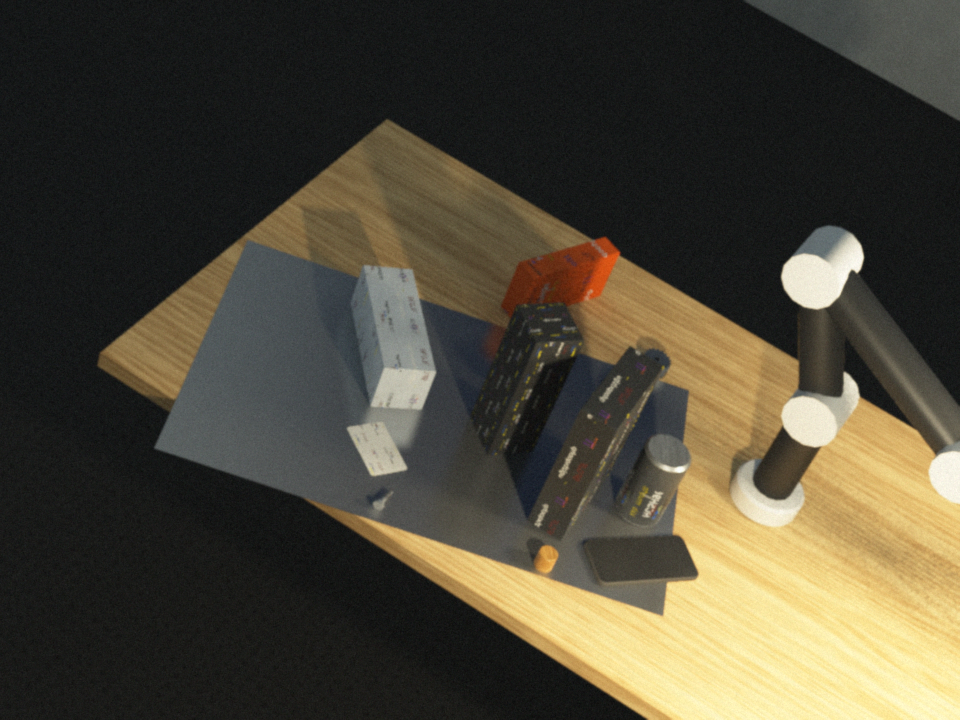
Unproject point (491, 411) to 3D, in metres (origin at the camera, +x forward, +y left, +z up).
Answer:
(2.290, -0.015, -0.069)

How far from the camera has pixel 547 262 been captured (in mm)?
2491

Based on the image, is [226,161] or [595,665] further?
[226,161]

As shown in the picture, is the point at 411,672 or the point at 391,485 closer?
the point at 391,485

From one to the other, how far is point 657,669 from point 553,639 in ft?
0.45

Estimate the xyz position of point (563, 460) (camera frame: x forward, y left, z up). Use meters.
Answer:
(2.159, -0.106, -0.128)

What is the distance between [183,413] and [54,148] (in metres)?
1.51

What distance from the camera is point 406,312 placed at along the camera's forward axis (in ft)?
7.71

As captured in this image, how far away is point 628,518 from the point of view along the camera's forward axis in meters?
2.29

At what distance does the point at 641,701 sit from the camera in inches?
82.63

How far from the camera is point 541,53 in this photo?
4.33 metres

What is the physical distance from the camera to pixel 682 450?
224.7 centimetres

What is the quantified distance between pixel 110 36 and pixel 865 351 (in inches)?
90.22

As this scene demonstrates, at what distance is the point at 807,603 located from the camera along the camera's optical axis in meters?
2.29

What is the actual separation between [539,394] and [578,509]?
0.16 m

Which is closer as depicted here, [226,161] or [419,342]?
[419,342]

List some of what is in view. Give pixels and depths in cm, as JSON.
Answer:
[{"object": "phone", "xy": [640, 560], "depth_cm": 224.4}, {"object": "cylinder", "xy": [545, 559], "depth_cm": 217.4}]

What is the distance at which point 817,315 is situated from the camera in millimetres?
2170
